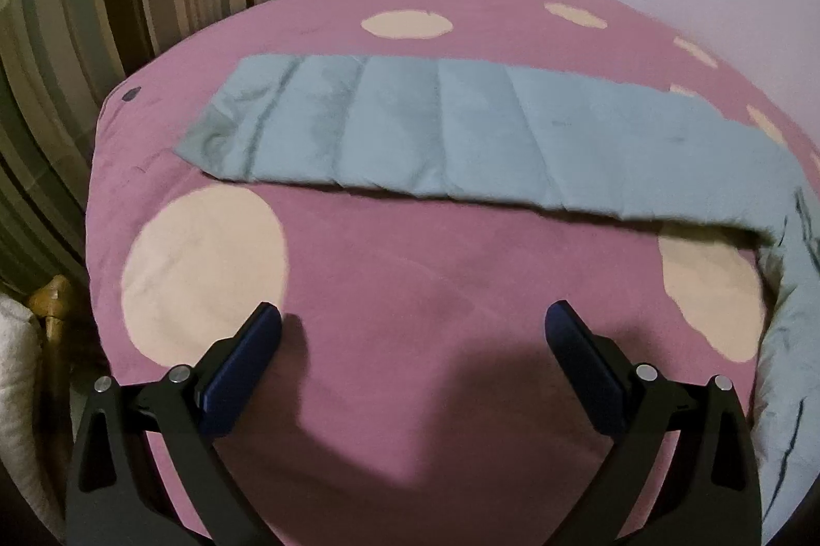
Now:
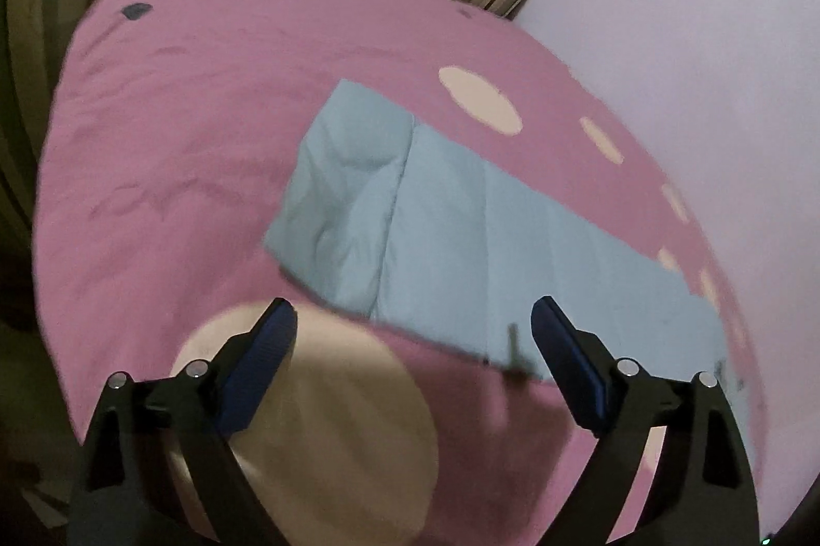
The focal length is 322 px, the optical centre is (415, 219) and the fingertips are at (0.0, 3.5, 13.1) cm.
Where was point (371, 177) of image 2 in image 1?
[257, 101]
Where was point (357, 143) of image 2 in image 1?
[247, 87]
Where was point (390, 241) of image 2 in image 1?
[264, 130]
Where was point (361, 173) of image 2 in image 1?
[249, 101]
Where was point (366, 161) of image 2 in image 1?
[252, 93]
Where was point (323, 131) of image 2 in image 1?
[223, 90]
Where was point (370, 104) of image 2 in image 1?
[260, 62]
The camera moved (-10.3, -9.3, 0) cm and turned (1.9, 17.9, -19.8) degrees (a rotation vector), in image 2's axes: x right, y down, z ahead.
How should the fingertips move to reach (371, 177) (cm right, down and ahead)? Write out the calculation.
Match in image 1: (257, 101)
Lens distortion: too large to triangulate
Depth ≈ 14.7 cm
Right of the camera = (x - centre x) * depth / focal length = (371 - 415) * 14.7 / 322 = -2.0 cm
Down from the camera = (y - centre y) * depth / focal length = (177 - 219) * 14.7 / 322 = -1.9 cm
Offset = (right, down, depth) - fingertips = (-2.0, -1.9, 14.7) - (0.0, 3.5, 13.1) = (-2.0, -5.4, 1.6) cm
Would closing now pinch that exact spot? no
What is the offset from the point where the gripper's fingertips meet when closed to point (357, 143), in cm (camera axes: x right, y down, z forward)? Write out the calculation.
Match in image 1: (247, 87)
Lens distortion: too large to triangulate
Depth ≈ 15.0 cm
Right of the camera ≈ -2.8 cm
Down from the camera ≈ -3.7 cm
Offset = (right, down, depth) - fingertips = (-2.8, -3.7, 15.0) - (0.0, 3.5, 13.1) = (-2.8, -7.2, 1.9) cm
Would closing now pinch that exact spot? no
